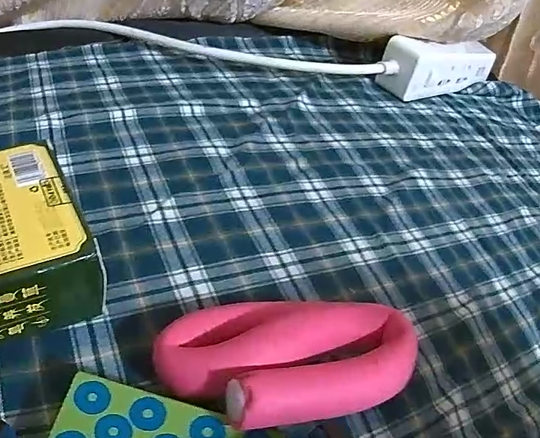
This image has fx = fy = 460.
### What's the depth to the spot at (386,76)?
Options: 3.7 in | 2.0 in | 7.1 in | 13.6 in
13.6 in

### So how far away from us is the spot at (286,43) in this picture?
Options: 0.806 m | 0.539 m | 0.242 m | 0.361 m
0.361 m

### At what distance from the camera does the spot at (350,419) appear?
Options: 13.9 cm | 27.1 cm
13.9 cm

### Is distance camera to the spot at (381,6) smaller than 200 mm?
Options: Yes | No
No

